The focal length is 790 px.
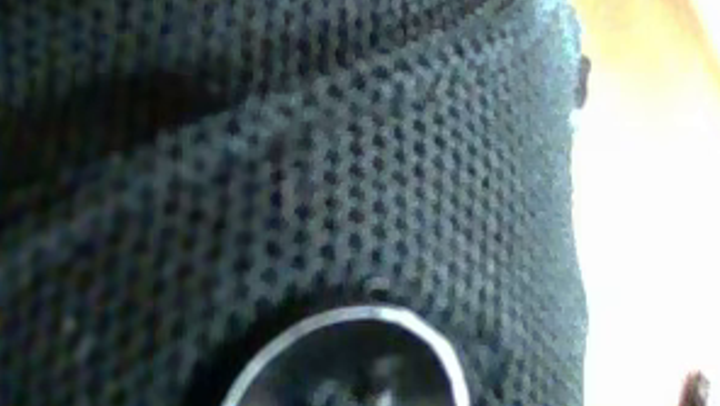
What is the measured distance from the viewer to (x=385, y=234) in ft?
0.250

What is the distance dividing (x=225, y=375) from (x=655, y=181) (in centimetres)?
68.5

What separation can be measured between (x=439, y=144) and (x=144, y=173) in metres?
0.029

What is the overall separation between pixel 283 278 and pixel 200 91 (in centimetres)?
1.9

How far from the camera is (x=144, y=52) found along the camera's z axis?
71mm

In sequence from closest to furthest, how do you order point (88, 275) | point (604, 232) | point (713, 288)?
point (88, 275), point (604, 232), point (713, 288)

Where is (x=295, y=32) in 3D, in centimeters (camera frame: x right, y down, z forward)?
(-0.6, -1.7, 7.6)

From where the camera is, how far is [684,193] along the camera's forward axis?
74.6 centimetres

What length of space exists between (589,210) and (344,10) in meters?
0.551

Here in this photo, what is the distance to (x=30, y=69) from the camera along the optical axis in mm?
70

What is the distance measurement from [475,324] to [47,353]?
4.1cm

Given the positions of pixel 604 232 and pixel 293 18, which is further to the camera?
pixel 604 232

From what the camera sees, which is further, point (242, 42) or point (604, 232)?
point (604, 232)

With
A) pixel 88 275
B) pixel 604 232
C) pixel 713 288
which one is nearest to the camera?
pixel 88 275

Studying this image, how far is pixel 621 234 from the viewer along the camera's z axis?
2.065 ft

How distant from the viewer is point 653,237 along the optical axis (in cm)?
67.0

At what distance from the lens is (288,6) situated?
0.247 feet

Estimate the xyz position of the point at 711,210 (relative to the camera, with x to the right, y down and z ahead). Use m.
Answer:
(0.337, 0.005, 0.784)

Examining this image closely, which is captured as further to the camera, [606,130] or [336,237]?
[606,130]

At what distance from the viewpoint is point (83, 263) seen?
0.067 m

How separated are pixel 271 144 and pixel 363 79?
1.1 centimetres

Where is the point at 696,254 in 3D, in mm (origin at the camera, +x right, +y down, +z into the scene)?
(300, 44, 732)

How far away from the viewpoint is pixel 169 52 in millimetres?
72
